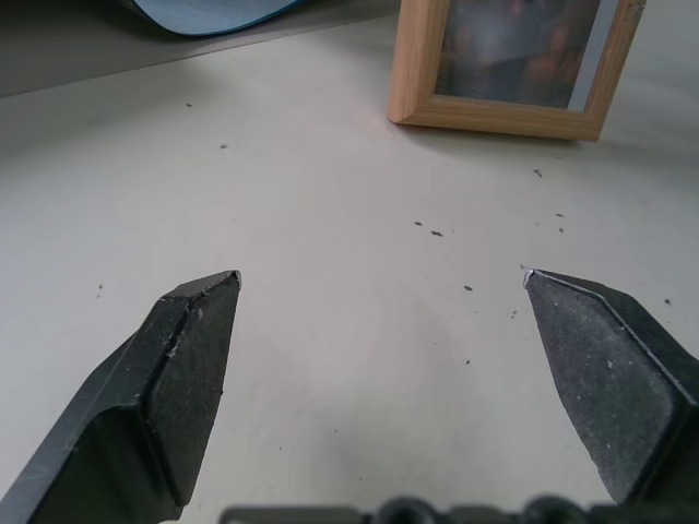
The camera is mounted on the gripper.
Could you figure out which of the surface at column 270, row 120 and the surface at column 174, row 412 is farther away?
surface at column 270, row 120

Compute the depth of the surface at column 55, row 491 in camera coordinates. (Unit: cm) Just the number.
5.3

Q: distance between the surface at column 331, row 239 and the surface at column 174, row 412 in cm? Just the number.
12.5

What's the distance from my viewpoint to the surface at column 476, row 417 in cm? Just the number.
13.8

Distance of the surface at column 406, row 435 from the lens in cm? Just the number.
13.3

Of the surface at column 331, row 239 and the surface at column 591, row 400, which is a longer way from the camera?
surface at column 331, row 239

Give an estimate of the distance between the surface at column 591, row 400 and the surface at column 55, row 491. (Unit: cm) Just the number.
8.5

